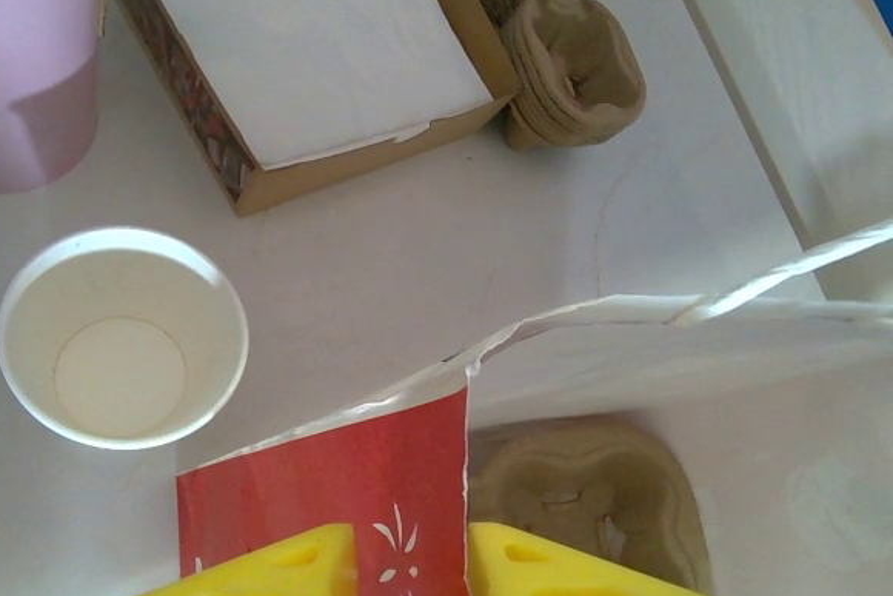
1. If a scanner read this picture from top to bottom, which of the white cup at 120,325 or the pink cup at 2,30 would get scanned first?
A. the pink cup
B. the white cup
A
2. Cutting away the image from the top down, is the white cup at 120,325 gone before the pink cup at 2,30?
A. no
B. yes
A
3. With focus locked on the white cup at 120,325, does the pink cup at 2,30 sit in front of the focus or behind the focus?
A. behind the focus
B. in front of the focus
B
